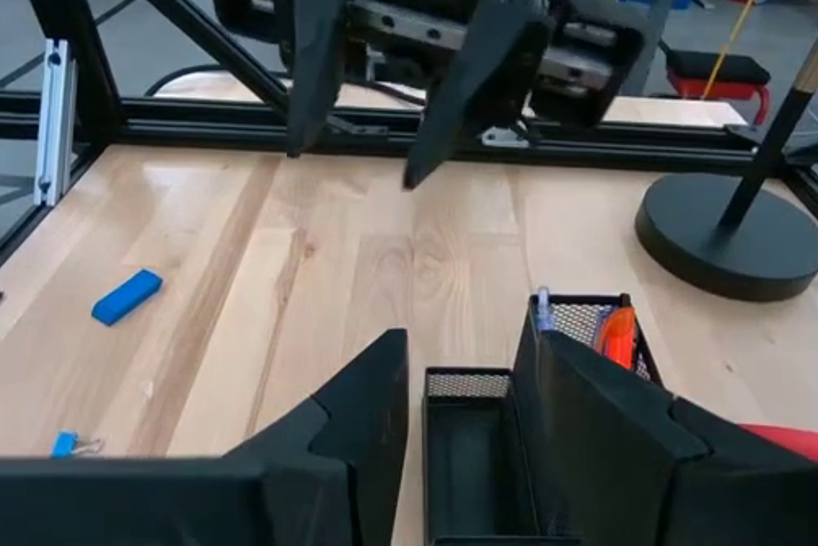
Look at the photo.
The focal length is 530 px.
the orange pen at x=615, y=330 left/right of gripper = right
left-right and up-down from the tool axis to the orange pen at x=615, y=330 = 8.1 cm right and 6.2 cm down
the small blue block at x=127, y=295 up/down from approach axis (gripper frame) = 10.4 cm down
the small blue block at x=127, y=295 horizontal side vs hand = left
